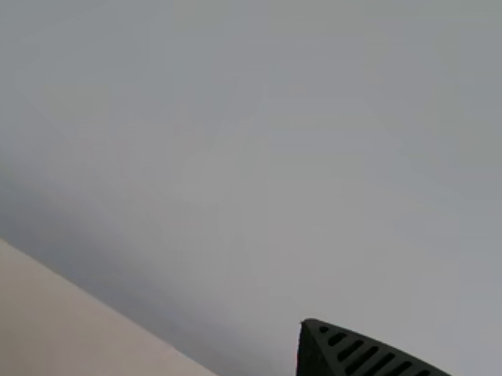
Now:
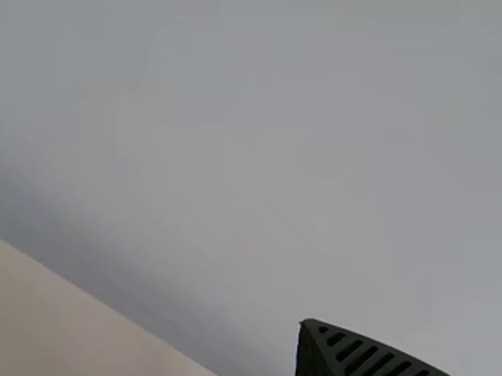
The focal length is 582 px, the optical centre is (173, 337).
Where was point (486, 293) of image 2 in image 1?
[488, 293]
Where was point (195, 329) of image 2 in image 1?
[196, 329]
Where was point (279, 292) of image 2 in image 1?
[280, 292]
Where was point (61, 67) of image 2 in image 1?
[61, 67]
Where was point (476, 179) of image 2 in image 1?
[477, 178]
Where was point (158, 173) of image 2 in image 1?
[158, 172]
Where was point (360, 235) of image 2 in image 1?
[361, 235]
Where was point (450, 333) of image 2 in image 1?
[452, 333]
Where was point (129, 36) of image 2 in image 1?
[130, 35]
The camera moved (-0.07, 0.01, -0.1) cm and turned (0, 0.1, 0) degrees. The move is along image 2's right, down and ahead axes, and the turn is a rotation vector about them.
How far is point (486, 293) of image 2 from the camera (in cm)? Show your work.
Match in image 1: (488, 293)
Lens distortion: small
With the camera's turn undone = (488, 293) rotated by (0, -0.1, 0) degrees = (487, 293)
Shift in x = 487 - 486 = 1 px, too small to triangulate
Estimated depth ~ 59.2 cm
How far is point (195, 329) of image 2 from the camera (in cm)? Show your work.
Match in image 1: (196, 329)
Lens distortion: small
With the camera's turn undone = (196, 329) rotated by (0, -0.1, 0) degrees = (195, 329)
Shift in x = 195 - 195 = 0 px, too small to triangulate
Estimated depth ~ 63.8 cm
